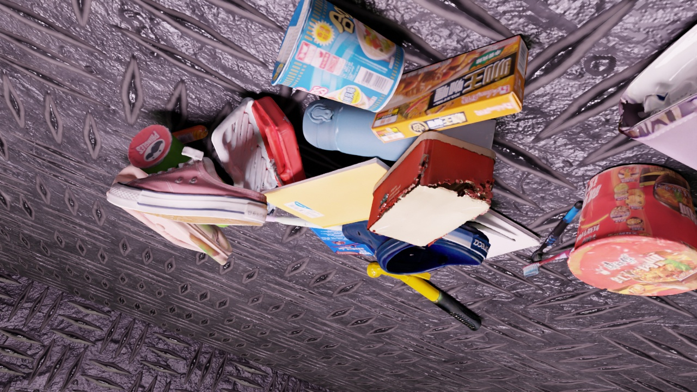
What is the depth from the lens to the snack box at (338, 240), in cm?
88.8
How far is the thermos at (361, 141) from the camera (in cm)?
58.3
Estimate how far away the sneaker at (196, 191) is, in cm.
66.8
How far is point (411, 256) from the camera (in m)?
0.695
